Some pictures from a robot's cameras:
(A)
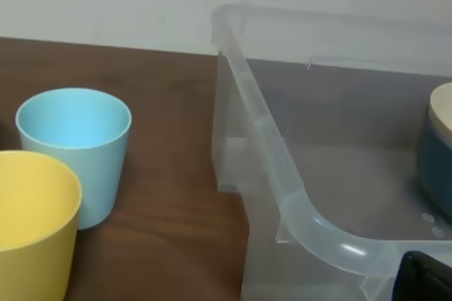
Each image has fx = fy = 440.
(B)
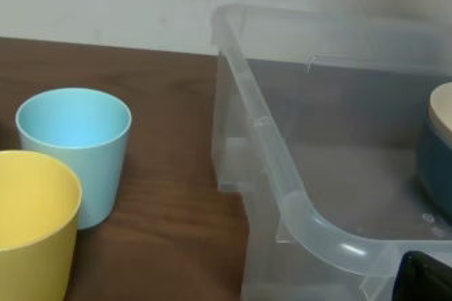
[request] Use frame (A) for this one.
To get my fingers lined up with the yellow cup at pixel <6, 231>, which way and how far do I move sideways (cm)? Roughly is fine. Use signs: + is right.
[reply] -11
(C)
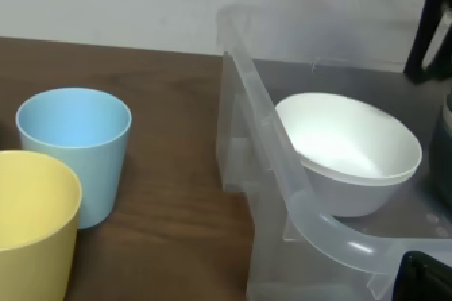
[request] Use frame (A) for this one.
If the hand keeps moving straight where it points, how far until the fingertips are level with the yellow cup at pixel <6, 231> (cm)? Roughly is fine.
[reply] 15
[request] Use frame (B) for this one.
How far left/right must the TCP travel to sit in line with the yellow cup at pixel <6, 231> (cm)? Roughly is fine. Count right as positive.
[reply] -11
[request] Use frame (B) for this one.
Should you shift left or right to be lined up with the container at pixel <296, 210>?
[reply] right
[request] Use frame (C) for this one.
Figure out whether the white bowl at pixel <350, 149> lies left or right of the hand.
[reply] right
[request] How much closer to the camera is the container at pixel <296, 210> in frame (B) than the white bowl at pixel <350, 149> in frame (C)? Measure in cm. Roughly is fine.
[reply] 23
